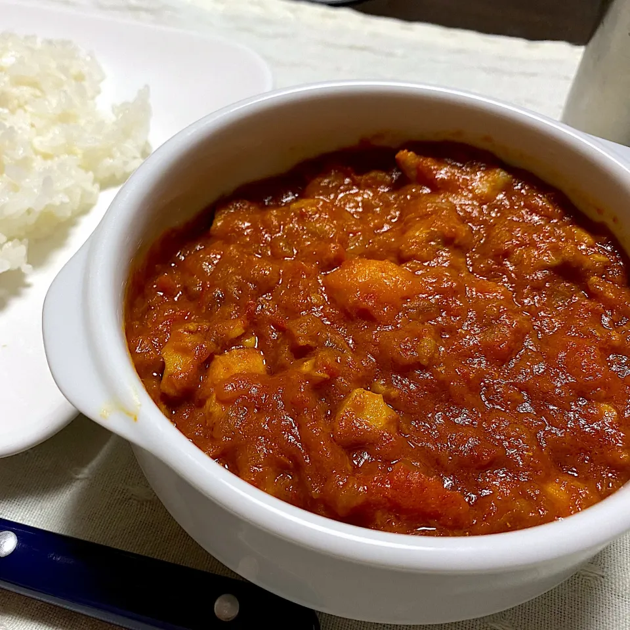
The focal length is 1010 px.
Input: Of the chicken piece near (371, 287) and the bowl handle near (79, 352), which sits deeper in the scene?
Output: The chicken piece.
Input: What distance separates the surface at (232, 353) from the bowl handle near (79, 352)? I need it in centimetres.
Output: 4.6 cm.
Input: What's the as-the-crow-flies distance from the surface at (308, 539) to the chicken piece near (371, 287)? I need it in centimetres.
Output: 8.4 cm.
